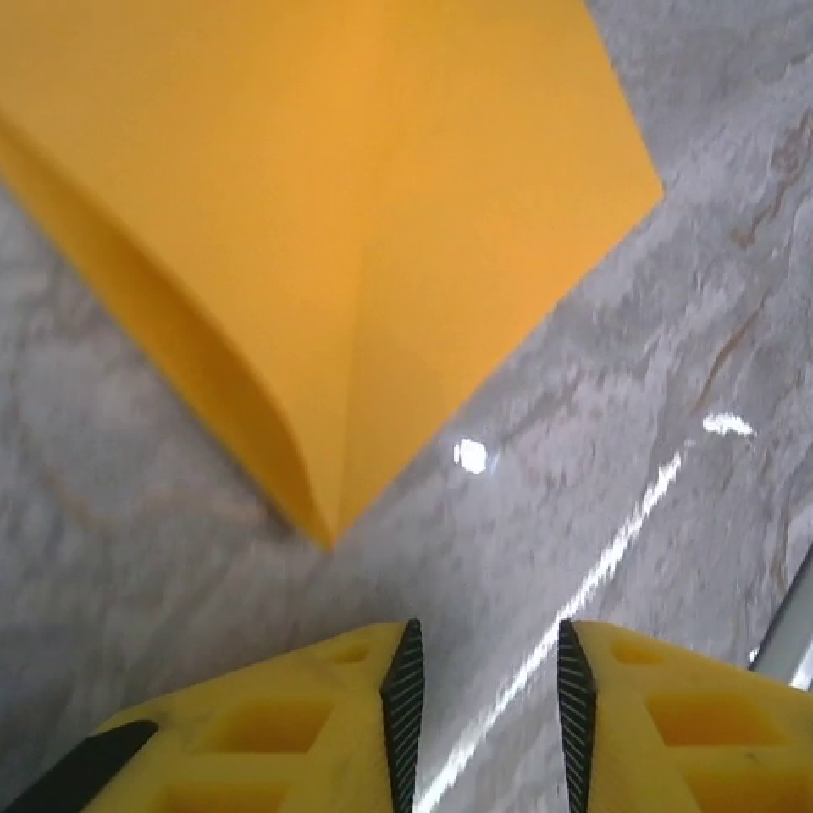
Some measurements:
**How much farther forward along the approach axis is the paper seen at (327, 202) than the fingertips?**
2.0 centimeters

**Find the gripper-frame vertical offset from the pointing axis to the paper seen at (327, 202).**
Up by 5.9 centimeters

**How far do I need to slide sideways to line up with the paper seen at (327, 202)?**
Left by 2.1 centimeters

